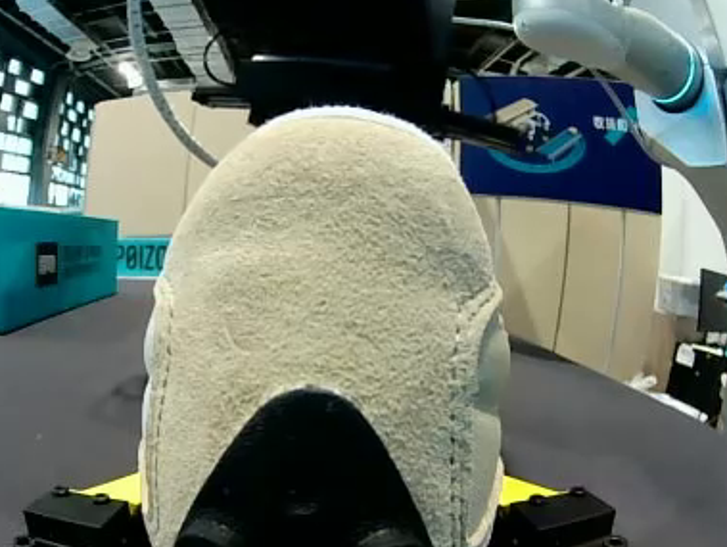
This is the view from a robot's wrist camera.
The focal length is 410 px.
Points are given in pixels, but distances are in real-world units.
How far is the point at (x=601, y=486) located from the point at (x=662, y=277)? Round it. 297cm
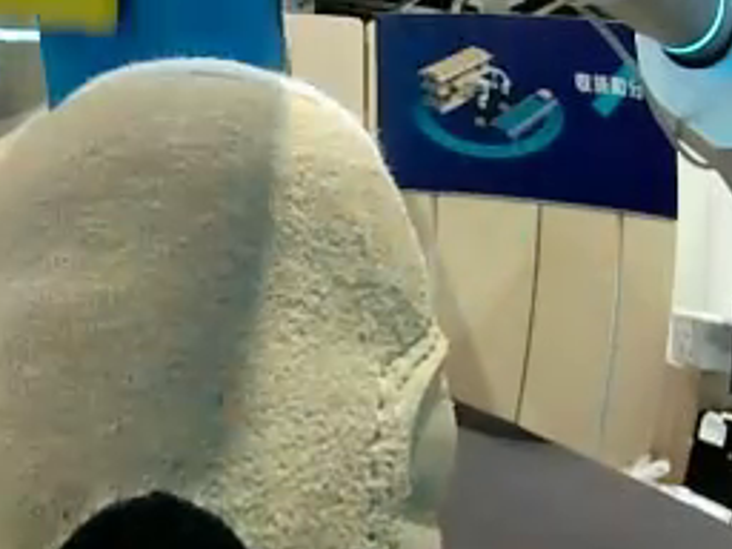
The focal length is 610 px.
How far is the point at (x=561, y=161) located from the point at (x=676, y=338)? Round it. 139cm
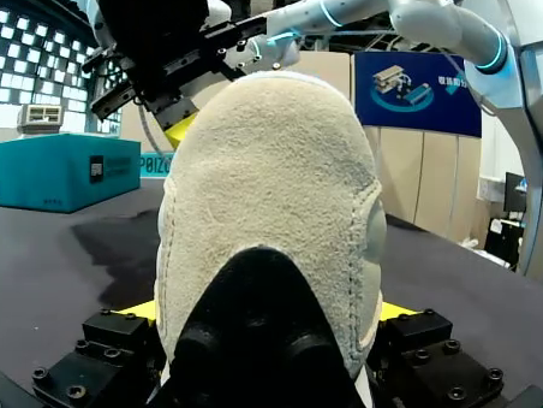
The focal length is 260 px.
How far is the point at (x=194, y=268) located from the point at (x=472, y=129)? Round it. 208cm
